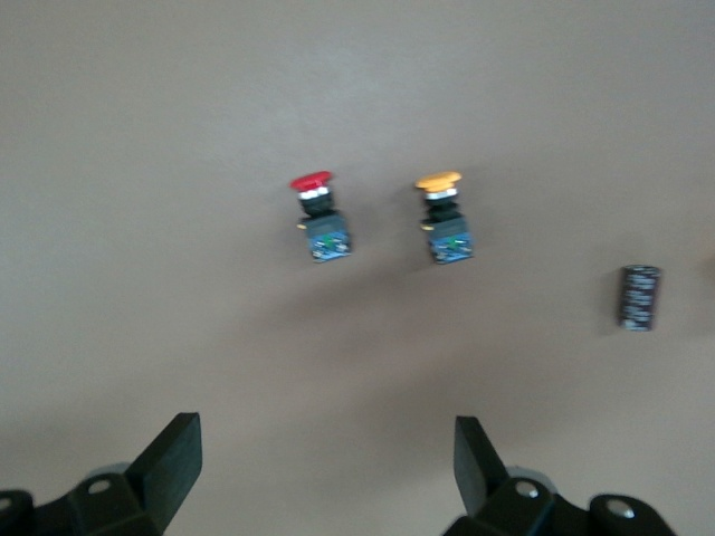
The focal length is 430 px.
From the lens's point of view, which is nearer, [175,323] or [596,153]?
[596,153]

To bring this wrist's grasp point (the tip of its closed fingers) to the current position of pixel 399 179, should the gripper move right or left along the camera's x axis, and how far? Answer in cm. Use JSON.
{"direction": "right", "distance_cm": 4.7}

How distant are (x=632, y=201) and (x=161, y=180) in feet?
1.478

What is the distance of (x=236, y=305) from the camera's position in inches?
17.10

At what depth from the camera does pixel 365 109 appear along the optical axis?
39.0 centimetres

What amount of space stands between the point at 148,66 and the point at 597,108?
0.406 metres

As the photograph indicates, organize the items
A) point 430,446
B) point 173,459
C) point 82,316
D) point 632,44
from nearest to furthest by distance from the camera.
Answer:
point 173,459, point 632,44, point 82,316, point 430,446

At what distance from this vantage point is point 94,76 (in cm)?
37.8

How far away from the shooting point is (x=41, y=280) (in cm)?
42.4

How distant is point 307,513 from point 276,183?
1.234 ft

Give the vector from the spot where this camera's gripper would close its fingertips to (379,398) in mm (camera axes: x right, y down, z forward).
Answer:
(31, 78, 300)

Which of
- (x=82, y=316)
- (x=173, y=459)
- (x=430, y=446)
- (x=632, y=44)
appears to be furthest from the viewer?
(x=430, y=446)

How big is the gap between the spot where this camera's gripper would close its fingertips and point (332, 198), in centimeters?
26.8

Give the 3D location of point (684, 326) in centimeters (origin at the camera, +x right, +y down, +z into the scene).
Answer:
(34.0, 6.0, 45.0)

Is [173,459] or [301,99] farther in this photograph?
[301,99]

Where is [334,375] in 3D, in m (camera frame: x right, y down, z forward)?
(-0.027, 0.112, 0.456)

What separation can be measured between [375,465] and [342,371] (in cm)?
12.2

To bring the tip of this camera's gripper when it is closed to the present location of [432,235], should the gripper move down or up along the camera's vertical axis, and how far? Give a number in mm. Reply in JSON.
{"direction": "up", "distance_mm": 92}

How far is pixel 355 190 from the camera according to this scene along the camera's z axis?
0.408 meters

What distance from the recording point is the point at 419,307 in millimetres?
439

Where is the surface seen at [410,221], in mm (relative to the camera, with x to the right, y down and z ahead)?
(48, -46, 416)

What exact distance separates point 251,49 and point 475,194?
24.0cm

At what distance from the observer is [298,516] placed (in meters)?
0.499

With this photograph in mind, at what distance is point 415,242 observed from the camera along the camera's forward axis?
42.2 cm

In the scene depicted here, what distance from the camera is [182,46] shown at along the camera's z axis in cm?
37.4

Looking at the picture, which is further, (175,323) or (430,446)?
(430,446)

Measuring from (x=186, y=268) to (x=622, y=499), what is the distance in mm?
404
